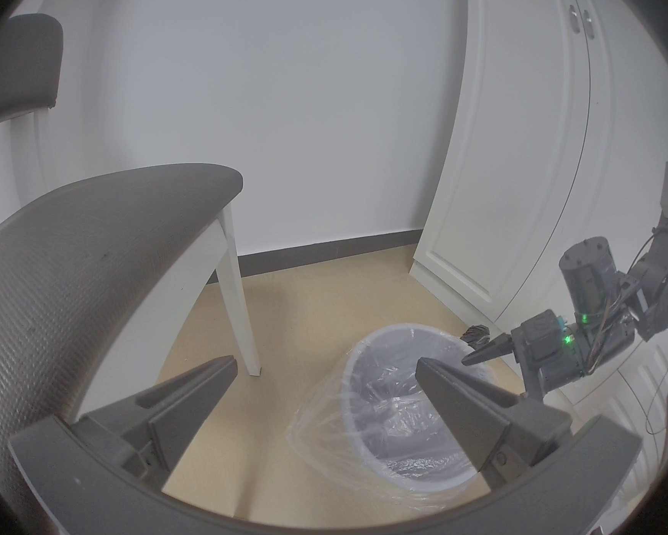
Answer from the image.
Weighing the spot at (261, 299) against the spot at (222, 105) for camera distance, the nearer is the spot at (222, 105).
The distance between the lens and the spot at (445, 250) is 66.1 centimeters.
Judging by eye, the spot at (493, 230) is 49.5 centimeters from the camera.
The Euclidean distance from the spot at (493, 230) to the spot at (261, 299) measures 75.8 centimeters.
Looking through the camera, the spot at (431, 305) is about 70.5 centimeters away.
The image puts the spot at (288, 309) at a depth of 60.4 centimeters.
The spot at (154, 255) appears at a camera distance of 6.6 centimeters.
